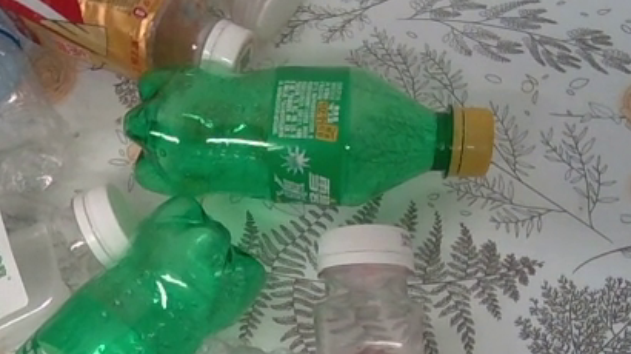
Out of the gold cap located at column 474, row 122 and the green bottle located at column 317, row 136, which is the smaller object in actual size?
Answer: the gold cap
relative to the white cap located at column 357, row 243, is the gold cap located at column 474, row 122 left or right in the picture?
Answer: right
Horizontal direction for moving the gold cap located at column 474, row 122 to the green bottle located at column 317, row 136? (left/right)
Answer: left
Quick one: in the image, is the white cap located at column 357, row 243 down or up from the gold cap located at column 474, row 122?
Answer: down
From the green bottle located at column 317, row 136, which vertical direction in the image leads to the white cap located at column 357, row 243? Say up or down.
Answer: down
